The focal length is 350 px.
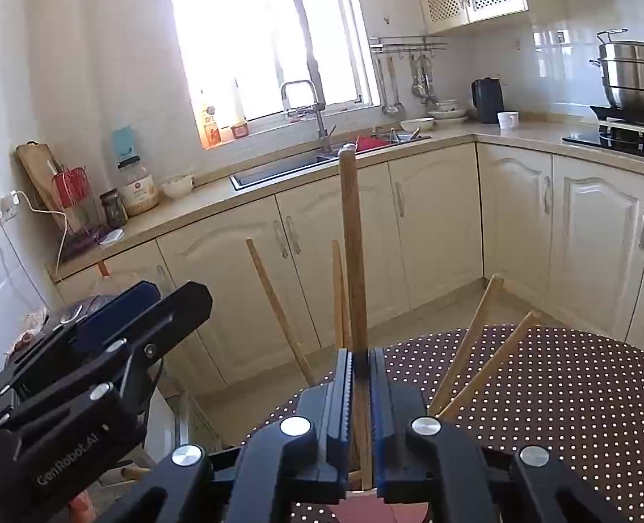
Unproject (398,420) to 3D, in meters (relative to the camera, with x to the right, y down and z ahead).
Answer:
(0.020, 0.043, 0.087)

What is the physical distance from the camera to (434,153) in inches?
50.19

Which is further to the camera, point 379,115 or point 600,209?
point 379,115

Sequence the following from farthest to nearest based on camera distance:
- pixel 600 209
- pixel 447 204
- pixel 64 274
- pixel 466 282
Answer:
pixel 466 282
pixel 447 204
pixel 64 274
pixel 600 209

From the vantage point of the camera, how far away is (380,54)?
163.7 centimetres

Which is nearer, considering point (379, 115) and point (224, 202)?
point (224, 202)

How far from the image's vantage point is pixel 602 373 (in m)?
0.28

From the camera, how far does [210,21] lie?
139.7 cm

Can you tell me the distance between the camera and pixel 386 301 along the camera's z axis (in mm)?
1443

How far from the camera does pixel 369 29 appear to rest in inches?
61.66

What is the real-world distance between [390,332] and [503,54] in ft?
5.41

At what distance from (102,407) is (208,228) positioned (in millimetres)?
1099

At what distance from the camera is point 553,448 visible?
0.23m

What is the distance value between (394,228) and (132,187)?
112.2cm

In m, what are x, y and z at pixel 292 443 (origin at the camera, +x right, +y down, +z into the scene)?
(-0.008, 0.043, 0.075)

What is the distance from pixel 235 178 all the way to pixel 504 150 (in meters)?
1.10

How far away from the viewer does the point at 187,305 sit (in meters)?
0.13
